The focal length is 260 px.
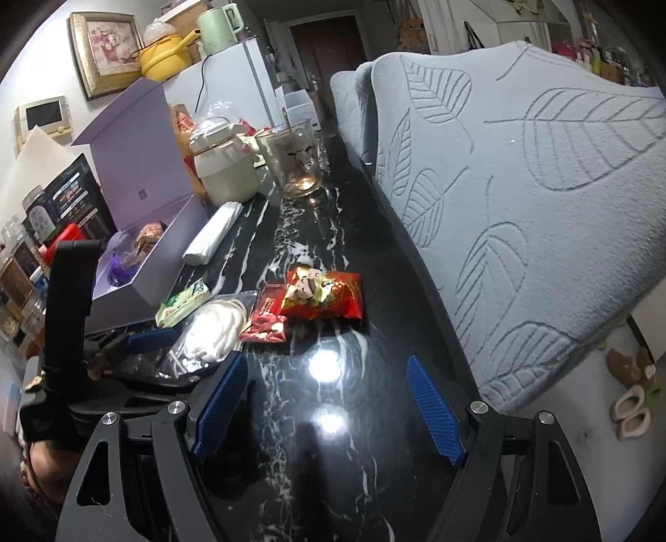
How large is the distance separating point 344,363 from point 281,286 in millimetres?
94

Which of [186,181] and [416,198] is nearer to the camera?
[416,198]

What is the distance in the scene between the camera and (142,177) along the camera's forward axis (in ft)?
1.116

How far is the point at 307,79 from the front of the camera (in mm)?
2692

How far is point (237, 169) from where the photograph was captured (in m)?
0.364

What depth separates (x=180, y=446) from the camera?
0.054m

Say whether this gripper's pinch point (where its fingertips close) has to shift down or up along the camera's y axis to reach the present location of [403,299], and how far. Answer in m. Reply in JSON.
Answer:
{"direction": "up", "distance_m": 0.025}

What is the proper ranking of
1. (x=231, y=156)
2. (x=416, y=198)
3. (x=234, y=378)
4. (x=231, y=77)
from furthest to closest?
(x=231, y=77), (x=231, y=156), (x=416, y=198), (x=234, y=378)

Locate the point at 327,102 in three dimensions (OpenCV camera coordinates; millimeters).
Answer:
(-3, -644, 744)

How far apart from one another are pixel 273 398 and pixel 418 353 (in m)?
0.102

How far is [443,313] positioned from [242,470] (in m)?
0.178

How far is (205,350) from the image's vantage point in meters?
0.186

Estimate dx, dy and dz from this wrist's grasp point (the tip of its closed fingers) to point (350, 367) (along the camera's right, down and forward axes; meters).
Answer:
(0.014, 0.019, 0.036)

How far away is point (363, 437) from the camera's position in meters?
0.130

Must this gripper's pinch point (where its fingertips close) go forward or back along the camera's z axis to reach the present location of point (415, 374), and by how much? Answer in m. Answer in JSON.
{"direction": "back", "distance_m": 0.021}

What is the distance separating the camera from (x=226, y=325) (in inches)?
7.88

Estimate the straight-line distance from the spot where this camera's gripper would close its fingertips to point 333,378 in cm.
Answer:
4.1

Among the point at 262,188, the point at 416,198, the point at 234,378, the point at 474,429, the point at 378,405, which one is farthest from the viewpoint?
the point at 262,188

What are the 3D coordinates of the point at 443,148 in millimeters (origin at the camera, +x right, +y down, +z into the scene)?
(126, -148, 231)

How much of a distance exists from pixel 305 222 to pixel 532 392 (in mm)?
292

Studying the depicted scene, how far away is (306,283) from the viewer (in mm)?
182

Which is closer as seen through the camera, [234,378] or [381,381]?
[234,378]

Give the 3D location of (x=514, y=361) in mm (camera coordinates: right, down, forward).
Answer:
(128, 53, 136)

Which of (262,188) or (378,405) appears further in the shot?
(262,188)

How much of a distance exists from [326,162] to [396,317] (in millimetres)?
390

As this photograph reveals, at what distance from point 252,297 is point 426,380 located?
0.183 meters

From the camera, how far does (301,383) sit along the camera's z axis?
0.164 metres
